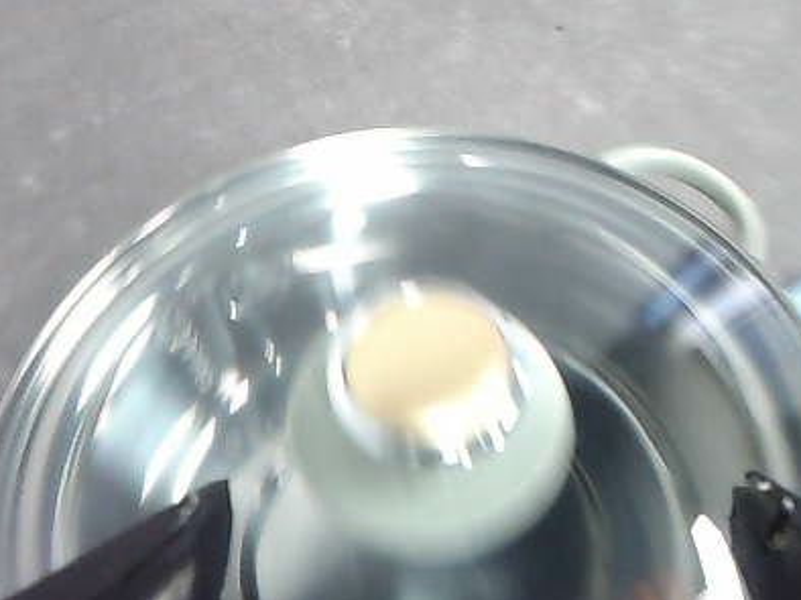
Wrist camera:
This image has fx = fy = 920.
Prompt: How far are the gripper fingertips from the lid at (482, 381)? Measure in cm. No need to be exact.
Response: 8

